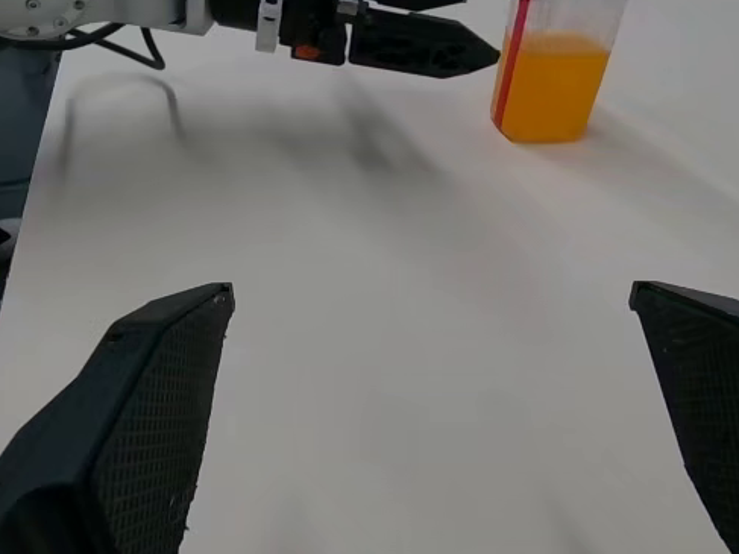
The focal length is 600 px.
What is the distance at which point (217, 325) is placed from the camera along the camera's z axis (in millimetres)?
96

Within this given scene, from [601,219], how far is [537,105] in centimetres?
8.6

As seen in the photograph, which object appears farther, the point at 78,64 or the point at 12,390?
the point at 78,64

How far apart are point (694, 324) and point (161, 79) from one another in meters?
0.394

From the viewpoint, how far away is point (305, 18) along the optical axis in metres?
0.285

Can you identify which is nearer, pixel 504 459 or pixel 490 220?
pixel 504 459

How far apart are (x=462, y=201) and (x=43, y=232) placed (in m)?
0.205

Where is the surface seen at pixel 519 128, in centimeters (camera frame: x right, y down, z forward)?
(9.2, -9.2, 36.1)

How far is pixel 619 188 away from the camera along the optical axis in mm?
334

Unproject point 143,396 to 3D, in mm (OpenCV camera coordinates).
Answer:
(-26, 14, 69)

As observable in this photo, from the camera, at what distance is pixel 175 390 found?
77mm

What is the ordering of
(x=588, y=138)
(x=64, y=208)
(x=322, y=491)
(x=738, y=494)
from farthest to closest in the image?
(x=588, y=138)
(x=64, y=208)
(x=322, y=491)
(x=738, y=494)

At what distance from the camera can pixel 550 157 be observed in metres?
0.357

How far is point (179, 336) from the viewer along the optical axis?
80 millimetres

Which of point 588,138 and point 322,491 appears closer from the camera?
point 322,491

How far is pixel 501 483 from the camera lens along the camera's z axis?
19.3cm

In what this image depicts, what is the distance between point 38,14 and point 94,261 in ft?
0.378

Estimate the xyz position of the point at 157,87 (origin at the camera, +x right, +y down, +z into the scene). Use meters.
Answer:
(-0.142, -0.127, 0.393)

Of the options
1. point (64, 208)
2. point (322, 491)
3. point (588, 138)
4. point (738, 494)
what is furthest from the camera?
point (588, 138)

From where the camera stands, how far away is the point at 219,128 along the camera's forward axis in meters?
0.356

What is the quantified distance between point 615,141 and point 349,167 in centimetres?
17.7

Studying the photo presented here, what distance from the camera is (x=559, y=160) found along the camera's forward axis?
35.4cm

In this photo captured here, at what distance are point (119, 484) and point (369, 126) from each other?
329mm
